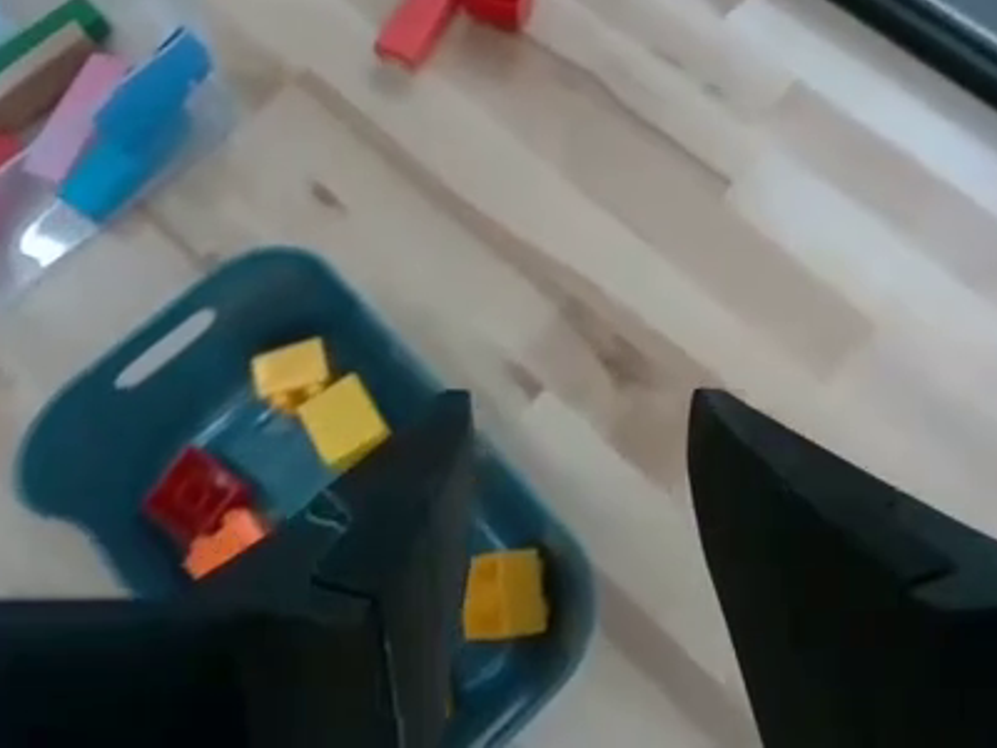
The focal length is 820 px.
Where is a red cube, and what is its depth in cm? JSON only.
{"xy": [203, 489], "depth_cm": 35.4}
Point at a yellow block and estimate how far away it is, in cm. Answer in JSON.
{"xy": [340, 415], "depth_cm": 35.2}
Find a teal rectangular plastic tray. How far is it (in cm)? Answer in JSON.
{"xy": [123, 415], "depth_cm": 33.7}
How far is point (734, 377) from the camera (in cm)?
38.5
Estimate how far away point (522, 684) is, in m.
0.307
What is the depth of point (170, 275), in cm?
41.5
